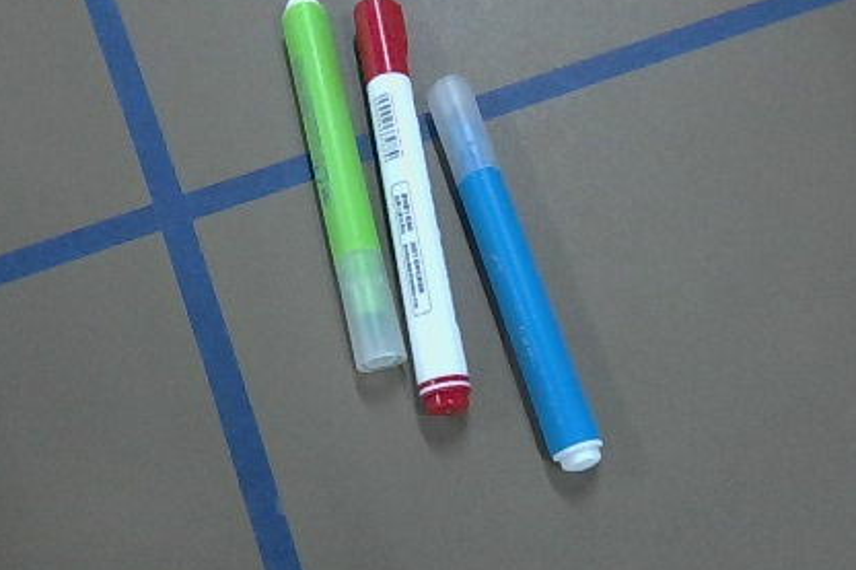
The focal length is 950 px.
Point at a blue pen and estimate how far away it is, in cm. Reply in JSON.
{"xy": [566, 422], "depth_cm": 27.6}
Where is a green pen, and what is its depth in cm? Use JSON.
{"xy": [330, 128], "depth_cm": 30.9}
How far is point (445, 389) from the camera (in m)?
0.278
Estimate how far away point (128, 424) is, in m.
0.287
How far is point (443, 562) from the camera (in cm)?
27.5
